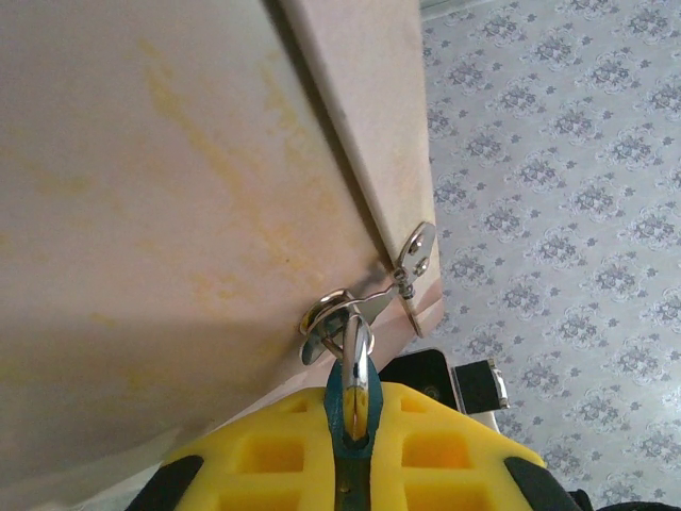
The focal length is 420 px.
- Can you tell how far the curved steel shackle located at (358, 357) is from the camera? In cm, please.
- 8.2 cm
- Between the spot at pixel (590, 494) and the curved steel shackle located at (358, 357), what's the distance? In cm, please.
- 67.1 cm
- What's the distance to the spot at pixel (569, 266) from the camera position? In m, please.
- 0.597 m
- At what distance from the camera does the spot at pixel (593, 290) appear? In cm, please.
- 58.9 cm
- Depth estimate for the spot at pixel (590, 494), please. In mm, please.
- 573 mm
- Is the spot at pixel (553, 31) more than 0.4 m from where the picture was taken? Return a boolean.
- true
